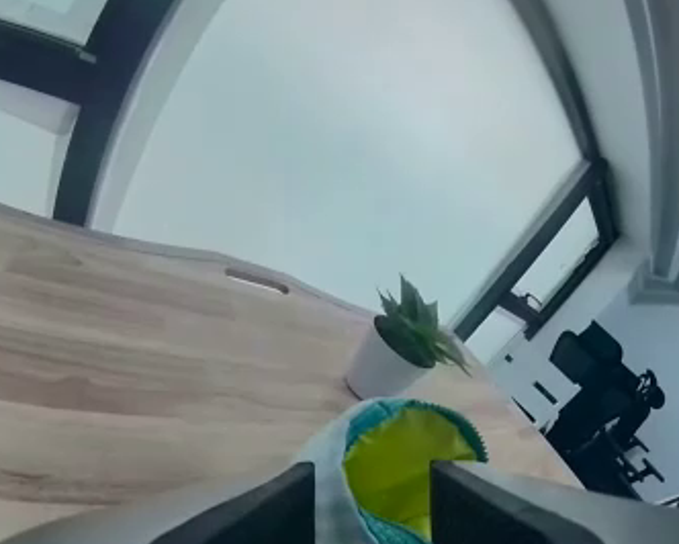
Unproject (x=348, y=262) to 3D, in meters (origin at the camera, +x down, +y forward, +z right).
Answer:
(-0.034, 1.108, 0.032)

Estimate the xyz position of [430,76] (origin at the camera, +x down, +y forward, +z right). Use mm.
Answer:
(-579, 824, 251)

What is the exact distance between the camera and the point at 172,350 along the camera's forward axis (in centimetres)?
30.4

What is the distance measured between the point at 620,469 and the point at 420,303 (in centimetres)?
201.7

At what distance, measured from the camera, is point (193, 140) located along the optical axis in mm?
707

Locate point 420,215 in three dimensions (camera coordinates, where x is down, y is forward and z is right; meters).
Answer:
(-0.210, 1.108, 0.291)

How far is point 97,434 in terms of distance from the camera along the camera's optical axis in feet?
0.610

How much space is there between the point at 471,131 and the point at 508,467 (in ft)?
3.310

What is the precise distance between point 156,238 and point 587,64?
1471 millimetres

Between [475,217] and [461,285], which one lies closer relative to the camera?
[475,217]

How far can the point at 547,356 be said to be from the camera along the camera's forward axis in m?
1.930

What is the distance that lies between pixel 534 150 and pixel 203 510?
1480 mm

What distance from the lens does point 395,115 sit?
862 millimetres

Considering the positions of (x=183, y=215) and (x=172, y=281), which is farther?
(x=183, y=215)

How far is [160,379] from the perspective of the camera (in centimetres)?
26.5

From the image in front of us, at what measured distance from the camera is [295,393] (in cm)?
34.9

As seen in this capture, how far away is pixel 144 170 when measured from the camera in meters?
0.694

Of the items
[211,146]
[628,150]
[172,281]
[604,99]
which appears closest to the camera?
[172,281]

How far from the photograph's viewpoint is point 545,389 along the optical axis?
1.086 metres

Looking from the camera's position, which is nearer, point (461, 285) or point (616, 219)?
point (461, 285)

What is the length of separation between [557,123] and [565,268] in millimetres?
1132

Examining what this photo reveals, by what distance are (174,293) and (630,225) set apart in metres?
2.328

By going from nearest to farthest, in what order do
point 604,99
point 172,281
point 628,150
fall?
point 172,281 → point 604,99 → point 628,150
